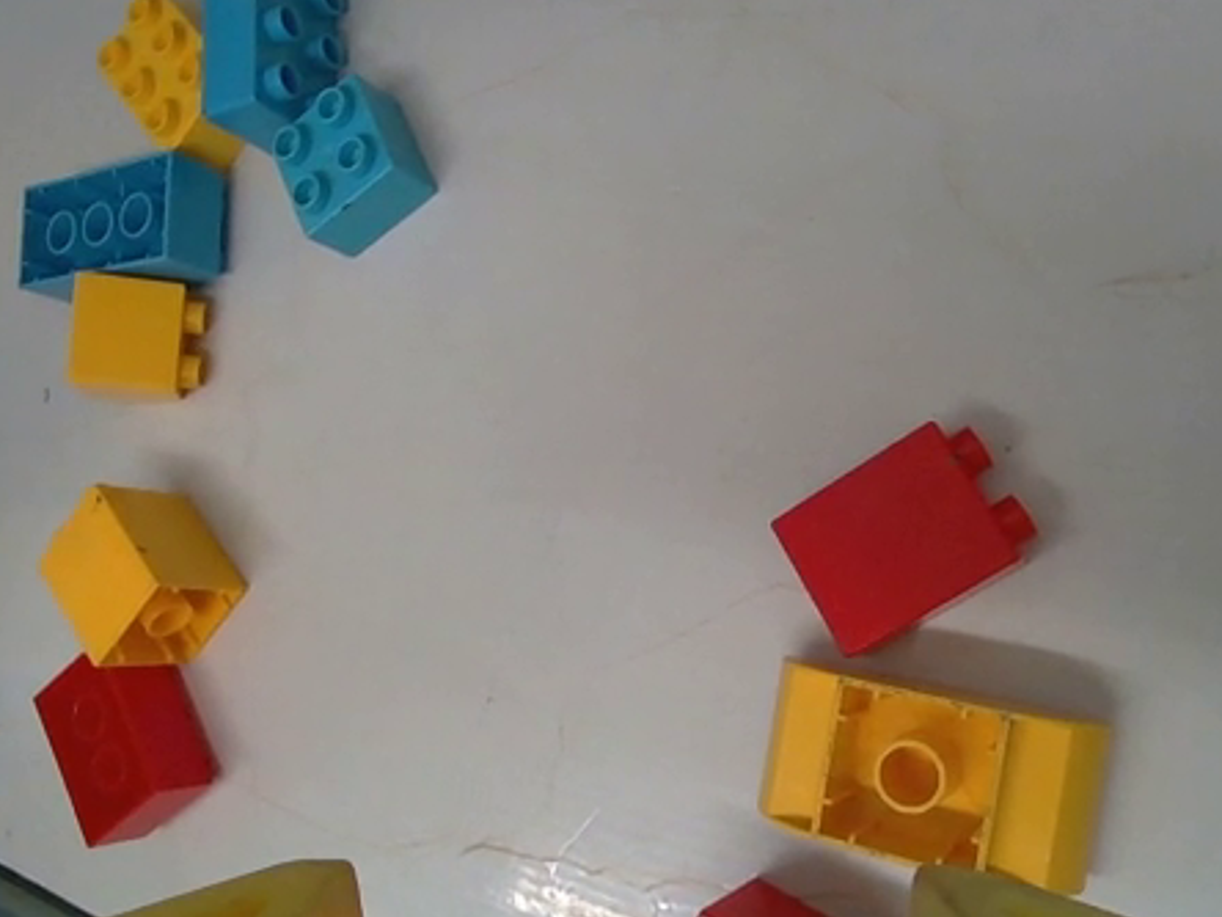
Question: Laying a cloth over one half of the frame, right or left, which half leaves the yellow brick at pixel <149, 61> covered?
Answer: left

Question: After a quarter turn counterclockwise, is the yellow brick at pixel <149, 61> below or above the yellow lego at pixel <879, 766>?
Answer: below

Question: Would a line sliding down from the top of the photo reach the yellow lego at pixel <879, 766> before the yellow brick at pixel <149, 61>?
Answer: no

Question: Which edge of the photo, left or right, is the yellow lego at pixel <879, 766> farther from?
Answer: left

Question: Is `depth(the yellow lego at pixel <879, 766>) - depth(the yellow brick at pixel <149, 61>)` negative or positive?
Answer: negative

